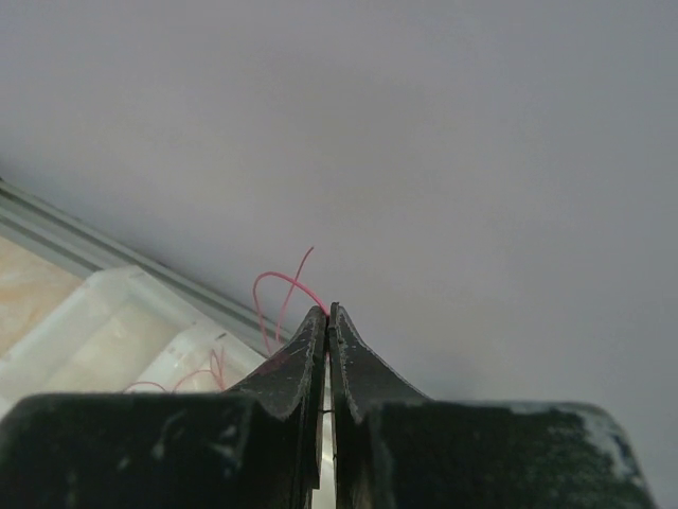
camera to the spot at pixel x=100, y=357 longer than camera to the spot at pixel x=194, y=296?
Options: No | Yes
No
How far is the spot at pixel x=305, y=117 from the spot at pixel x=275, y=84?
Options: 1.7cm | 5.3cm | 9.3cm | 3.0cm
3.0cm
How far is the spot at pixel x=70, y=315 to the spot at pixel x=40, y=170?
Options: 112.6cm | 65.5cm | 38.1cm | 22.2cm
22.2cm
